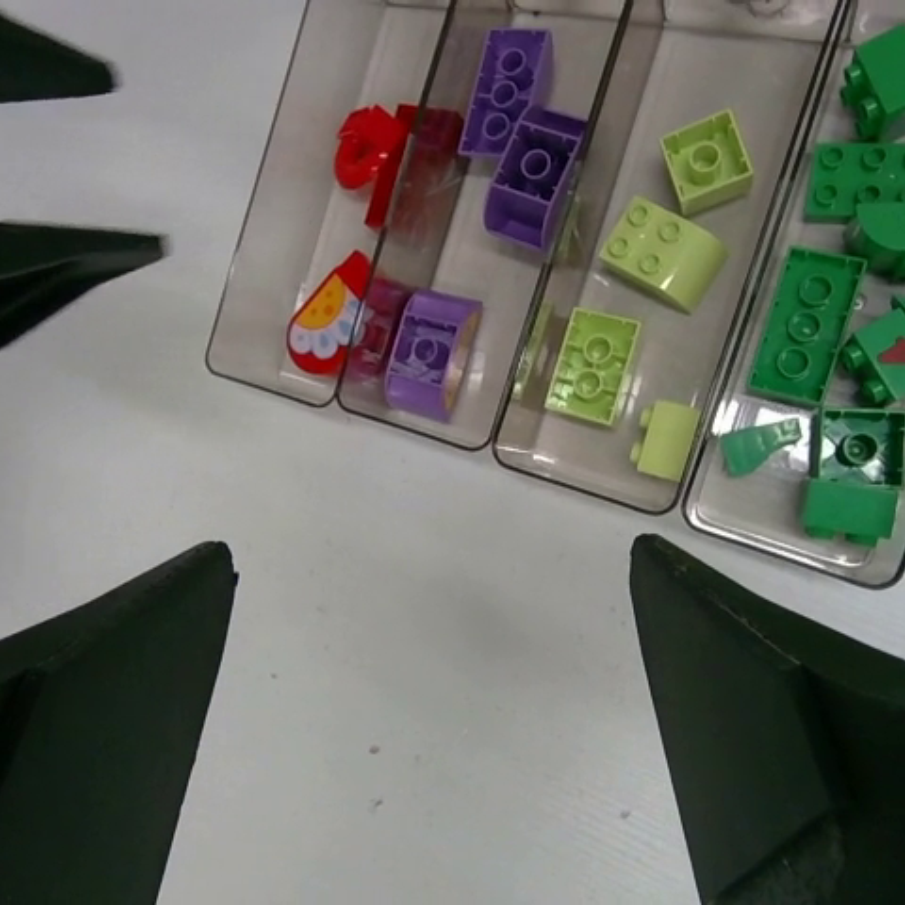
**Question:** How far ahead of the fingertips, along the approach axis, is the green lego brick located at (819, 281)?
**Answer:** 178 millimeters

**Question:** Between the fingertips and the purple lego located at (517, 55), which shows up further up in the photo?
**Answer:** The purple lego located at (517, 55)

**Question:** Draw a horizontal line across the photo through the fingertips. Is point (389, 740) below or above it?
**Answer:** Below

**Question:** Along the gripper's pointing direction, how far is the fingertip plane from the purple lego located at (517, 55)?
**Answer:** 294 millimeters

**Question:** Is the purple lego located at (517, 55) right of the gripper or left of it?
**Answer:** Right

